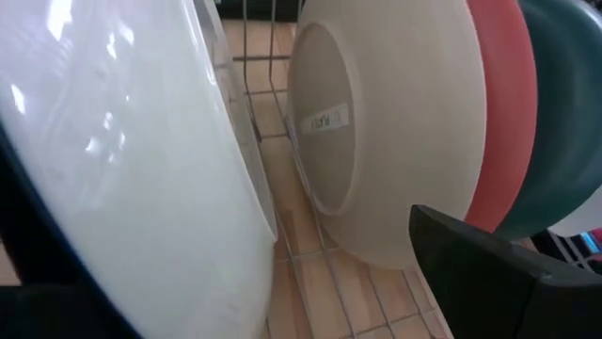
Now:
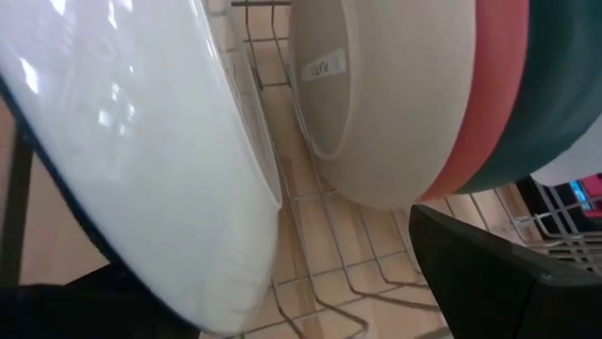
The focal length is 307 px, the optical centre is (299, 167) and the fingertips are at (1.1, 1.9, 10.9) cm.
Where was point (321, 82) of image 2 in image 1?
[322, 135]
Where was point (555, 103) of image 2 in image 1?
[566, 156]
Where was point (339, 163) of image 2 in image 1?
[344, 219]
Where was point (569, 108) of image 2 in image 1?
[581, 161]
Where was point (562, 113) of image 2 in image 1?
[575, 166]
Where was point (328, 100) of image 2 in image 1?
[331, 153]
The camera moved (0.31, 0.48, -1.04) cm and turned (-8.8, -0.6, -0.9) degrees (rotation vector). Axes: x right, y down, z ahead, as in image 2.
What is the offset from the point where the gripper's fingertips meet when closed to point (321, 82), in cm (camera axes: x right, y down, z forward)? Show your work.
Same point in image 1: (322, 135)
Lens distortion: small
Corrected for the turn = (322, 135) rotated by (8.8, 0.6, 0.9) degrees = (327, 87)
Parallax in x = 327 − 321 = 6 px, too small to triangulate
Depth ≈ 19.2 cm
Right of the camera = (x − centre x) × depth / focal length = (321 − 299) × 19.2 / 307 = 1.4 cm
Down from the camera = (y − centre y) × depth / focal length = (82 − 167) × 19.2 / 307 = -5.3 cm
Offset = (right, down, depth) − fingertips = (1.4, -5.3, 19.2) − (1.1, 1.9, 10.9) = (0.3, -7.2, 8.3) cm
Is that point where the fingertips would close? no
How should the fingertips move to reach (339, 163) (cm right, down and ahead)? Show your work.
Same point in image 1: (344, 219)
Lens distortion: small
Corrected for the turn = (344, 219) rotated by (8.8, 0.6, 0.9) degrees = (346, 172)
Parallax in y = 172 − 163 = 9 px, too small to triangulate
Depth ≈ 18.9 cm
Right of the camera = (x − centre x) × depth / focal length = (339 − 299) × 18.9 / 307 = 2.5 cm
Down from the camera = (y − centre y) × depth / focal length = (163 − 167) × 18.9 / 307 = -0.2 cm
Offset = (right, down, depth) − fingertips = (2.5, -0.2, 18.9) − (1.1, 1.9, 10.9) = (1.4, -2.1, 8.0) cm
Is that point where the fingertips would close? no
